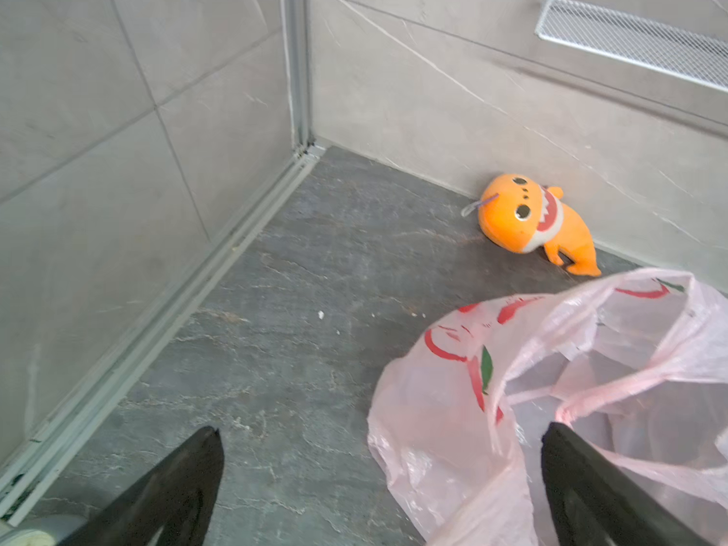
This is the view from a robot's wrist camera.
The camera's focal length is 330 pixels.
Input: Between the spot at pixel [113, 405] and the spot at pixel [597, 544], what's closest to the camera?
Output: The spot at pixel [597, 544]
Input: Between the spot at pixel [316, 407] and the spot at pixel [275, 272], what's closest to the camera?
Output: The spot at pixel [316, 407]
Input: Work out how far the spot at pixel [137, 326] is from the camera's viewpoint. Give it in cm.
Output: 47.2 cm
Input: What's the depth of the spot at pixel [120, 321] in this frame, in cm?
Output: 45.3 cm
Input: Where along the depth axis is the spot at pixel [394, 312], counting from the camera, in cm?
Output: 46.6 cm
